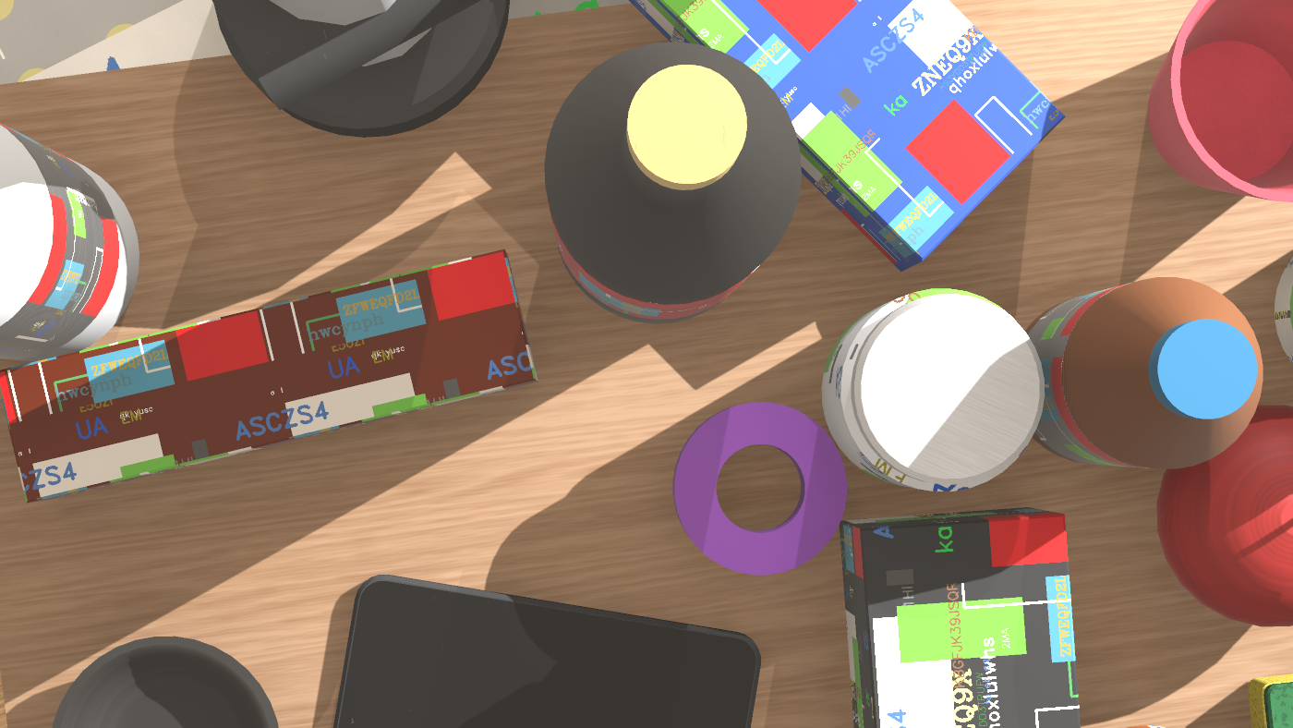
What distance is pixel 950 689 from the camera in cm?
86.6

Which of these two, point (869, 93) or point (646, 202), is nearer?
point (646, 202)

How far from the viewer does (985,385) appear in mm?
846

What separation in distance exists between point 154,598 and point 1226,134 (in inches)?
16.85

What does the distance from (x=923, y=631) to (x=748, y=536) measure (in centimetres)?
8.5

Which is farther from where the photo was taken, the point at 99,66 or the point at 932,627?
the point at 99,66

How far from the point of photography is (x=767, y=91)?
754 millimetres

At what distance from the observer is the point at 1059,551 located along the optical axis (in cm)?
86.8

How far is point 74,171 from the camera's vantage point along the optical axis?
864mm

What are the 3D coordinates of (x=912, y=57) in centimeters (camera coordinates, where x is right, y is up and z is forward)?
(9.2, 10.5, 88.5)

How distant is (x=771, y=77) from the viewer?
0.88 m

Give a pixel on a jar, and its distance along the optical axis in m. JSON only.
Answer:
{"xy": [934, 391], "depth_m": 0.845}

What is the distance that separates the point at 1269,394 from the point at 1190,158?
116 mm

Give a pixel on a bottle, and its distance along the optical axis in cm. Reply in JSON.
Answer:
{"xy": [1146, 375], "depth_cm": 78.9}

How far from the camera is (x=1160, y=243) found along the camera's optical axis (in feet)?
3.11

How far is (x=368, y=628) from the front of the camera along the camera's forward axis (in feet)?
3.05

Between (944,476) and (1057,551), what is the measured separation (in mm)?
54

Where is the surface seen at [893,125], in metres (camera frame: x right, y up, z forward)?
(0.085, 0.082, 0.885)

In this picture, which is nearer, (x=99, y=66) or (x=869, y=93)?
(x=869, y=93)
